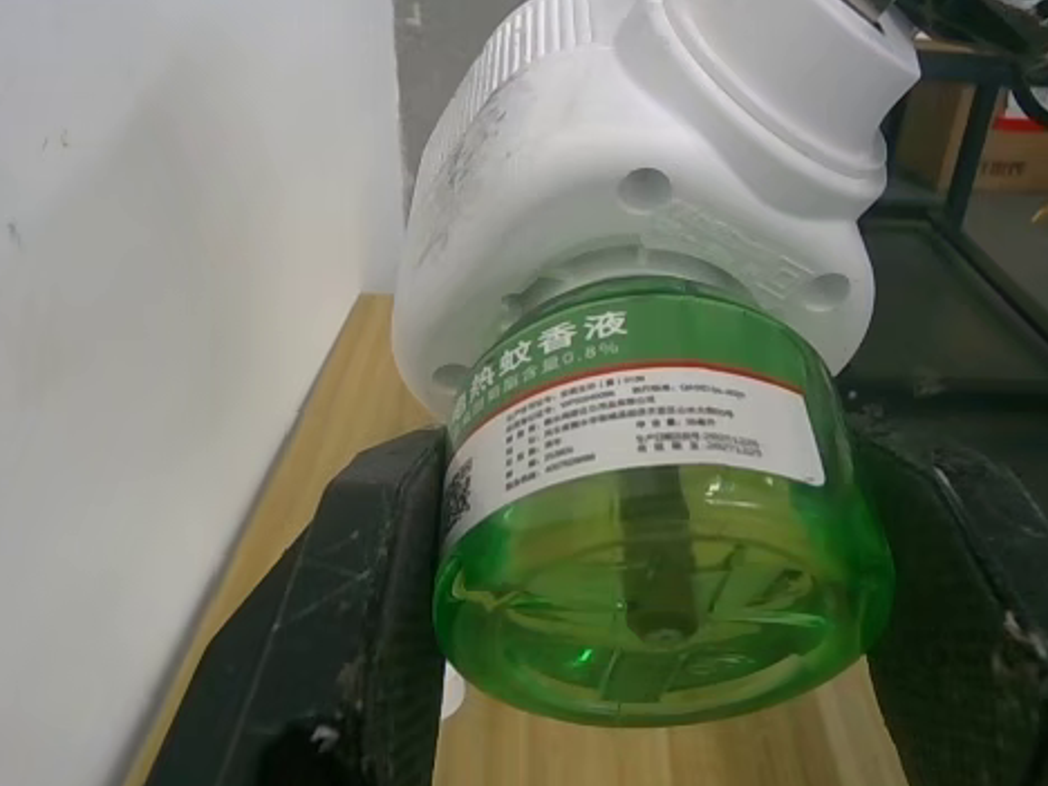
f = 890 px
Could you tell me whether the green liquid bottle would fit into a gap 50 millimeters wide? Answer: yes
